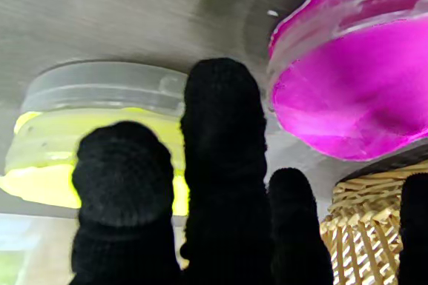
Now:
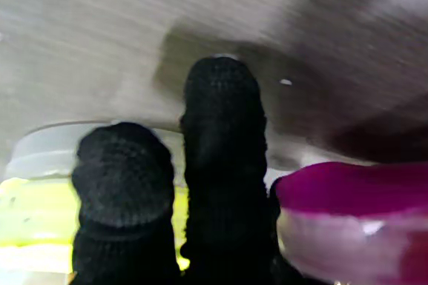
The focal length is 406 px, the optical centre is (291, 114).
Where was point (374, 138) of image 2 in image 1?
hidden
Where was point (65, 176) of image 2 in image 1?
[76, 107]
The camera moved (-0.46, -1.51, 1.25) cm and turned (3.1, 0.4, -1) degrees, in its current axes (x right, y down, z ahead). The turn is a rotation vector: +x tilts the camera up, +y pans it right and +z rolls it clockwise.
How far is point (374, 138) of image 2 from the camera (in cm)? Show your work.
Match in image 1: hidden, so can't triangulate
Estimated depth ≈ 14.4 cm
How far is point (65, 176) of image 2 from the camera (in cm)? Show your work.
Match in image 1: (76, 107)
Lens distortion: small
With the camera's turn undone = (76, 107) rotated by (-3.1, -0.4, 1) degrees = (72, 125)
Disparity in y = 125 - 176 = -51 px
Pixels from centre = 125 - 114 = 11 px
Depth = (focal length · move down - pixels from centre · move ahead) / disparity = (406 · (-1.51) - 11 · 1.25) / (-51) = (-613.06 - 13.75) / (-51) = -626.81 / (-51) = 12.3 cm
